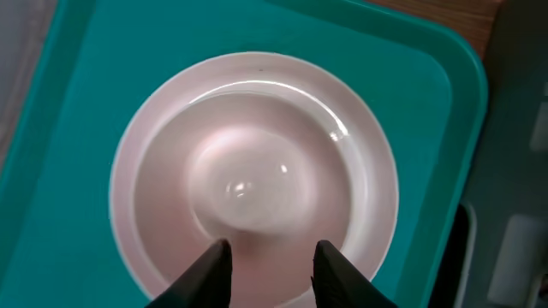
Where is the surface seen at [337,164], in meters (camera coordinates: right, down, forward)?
(0.045, 0.008, 0.190)

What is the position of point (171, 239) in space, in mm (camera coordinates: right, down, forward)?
(-68, 59, 188)

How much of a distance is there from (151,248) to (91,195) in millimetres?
63

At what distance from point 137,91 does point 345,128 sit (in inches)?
5.98

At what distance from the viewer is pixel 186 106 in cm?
18.9

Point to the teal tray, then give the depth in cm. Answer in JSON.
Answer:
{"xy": [68, 128], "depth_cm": 20.3}

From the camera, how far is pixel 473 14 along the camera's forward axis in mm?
205

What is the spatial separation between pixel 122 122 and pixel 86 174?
0.151 ft

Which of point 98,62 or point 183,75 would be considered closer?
point 183,75

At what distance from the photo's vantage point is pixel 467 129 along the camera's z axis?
0.622 ft

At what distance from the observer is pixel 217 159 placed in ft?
0.643

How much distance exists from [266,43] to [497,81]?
16.0cm

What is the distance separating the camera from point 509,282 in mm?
144

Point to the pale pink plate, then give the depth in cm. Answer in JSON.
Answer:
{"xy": [257, 171], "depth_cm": 19.7}

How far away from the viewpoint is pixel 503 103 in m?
0.174

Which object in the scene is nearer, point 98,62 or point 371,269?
point 371,269

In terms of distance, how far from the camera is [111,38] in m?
0.205

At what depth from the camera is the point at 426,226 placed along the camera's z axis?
195 millimetres
